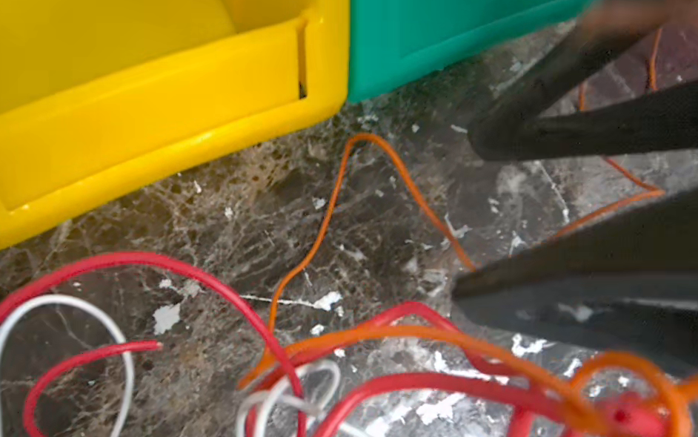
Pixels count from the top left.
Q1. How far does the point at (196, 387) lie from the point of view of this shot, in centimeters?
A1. 14.8

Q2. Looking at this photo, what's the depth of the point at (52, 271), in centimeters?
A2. 14.1

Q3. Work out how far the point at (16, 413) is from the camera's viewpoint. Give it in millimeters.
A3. 126

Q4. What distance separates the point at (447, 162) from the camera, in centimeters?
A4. 21.2

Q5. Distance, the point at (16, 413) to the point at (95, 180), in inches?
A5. 2.8

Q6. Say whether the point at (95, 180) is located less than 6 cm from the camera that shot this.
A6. Nope.

